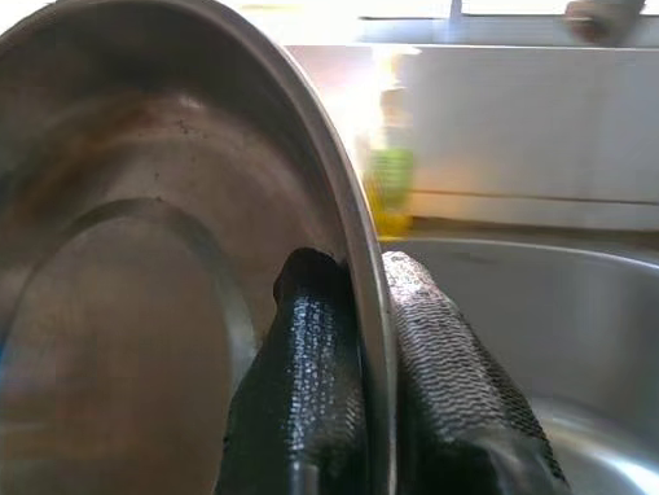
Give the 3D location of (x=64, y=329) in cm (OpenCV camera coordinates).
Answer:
(-8.2, 2.5, 15.9)

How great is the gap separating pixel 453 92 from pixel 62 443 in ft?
1.613

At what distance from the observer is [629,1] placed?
291mm

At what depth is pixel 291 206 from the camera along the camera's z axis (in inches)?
4.72

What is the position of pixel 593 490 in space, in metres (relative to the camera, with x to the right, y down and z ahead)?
(0.238, 0.219, 0.496)

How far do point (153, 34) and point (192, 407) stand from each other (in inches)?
3.47

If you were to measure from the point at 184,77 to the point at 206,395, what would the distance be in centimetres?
7.8

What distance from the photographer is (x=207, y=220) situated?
0.136 m

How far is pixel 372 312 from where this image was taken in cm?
7.0

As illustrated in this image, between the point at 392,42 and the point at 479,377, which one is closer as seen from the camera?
the point at 479,377

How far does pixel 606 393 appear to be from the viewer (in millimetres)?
525

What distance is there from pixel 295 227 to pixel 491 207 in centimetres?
49.6

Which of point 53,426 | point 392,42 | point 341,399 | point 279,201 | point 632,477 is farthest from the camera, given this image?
point 392,42

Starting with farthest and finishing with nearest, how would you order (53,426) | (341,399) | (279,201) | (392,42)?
(392,42) > (53,426) > (279,201) > (341,399)

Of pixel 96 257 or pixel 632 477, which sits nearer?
pixel 96 257

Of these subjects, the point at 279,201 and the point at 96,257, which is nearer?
the point at 279,201

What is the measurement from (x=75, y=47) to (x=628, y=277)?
509mm

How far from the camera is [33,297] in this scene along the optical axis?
0.169 metres

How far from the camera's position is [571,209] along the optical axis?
0.568 meters

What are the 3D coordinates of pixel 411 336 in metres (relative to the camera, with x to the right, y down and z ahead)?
(0.011, 0.012, 0.070)

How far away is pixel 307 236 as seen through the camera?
0.381 ft

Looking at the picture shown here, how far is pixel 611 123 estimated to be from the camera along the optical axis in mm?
533

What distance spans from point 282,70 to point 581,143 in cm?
53.5
